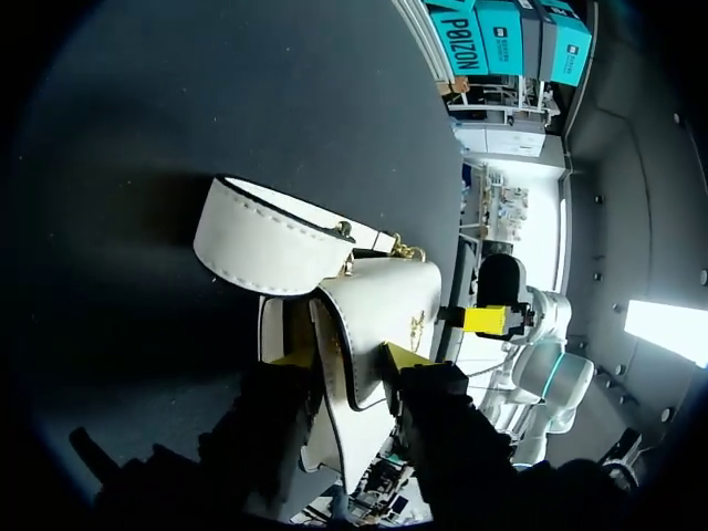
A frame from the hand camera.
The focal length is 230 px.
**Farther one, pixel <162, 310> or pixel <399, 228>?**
The farther one is pixel <399, 228>.

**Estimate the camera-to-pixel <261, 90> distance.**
8.4 cm.

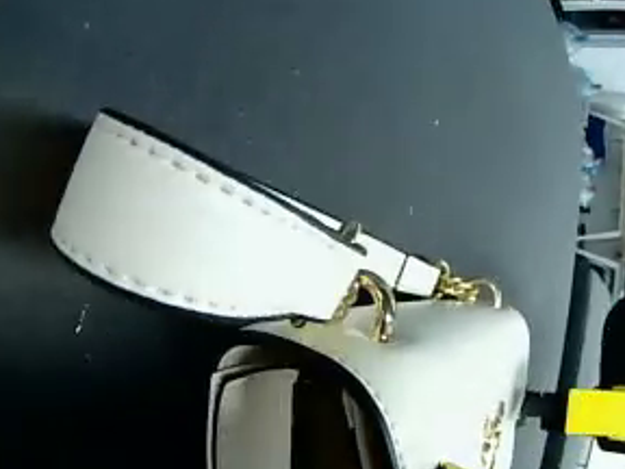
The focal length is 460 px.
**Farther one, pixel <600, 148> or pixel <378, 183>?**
The farther one is pixel <600, 148>.

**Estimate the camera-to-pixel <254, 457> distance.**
10.6 cm.

